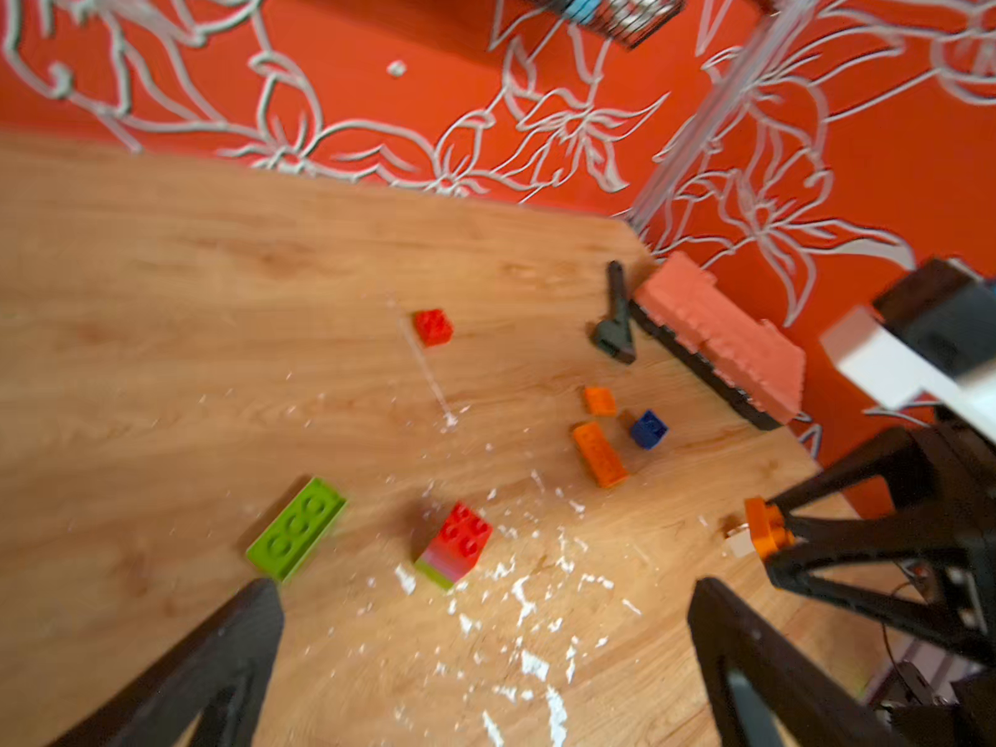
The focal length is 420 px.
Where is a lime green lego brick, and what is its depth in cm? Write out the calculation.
Position in the image: (278, 551)
Endpoints: (280, 514), (313, 545)
Apparent size = sqrt((313 - 280)^2 + (545 - 514)^2) = 45 px
True size ≈ 3.1 cm
Distance from the camera = focal length * true size / apparent size = 420 * 3.1 / 45 = 28.9 cm
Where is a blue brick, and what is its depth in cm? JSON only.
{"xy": [647, 431], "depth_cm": 47.8}
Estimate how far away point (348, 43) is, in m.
0.489
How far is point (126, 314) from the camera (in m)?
0.348
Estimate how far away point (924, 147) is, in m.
0.576
